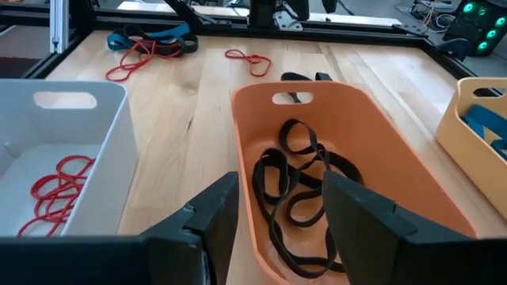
Q: Tell me which way, left or right, the TCP should go for the white basket near (x=46, y=134).
A: Should be left.
Q: Tell me if the orange basket near (x=358, y=134) is further right than the fingers.
A: Yes.
Q: How far must the jaws travel forward to reach the level of the orange basket near (x=358, y=134)? No need to be exact.
A: Around 0.17 m forward.
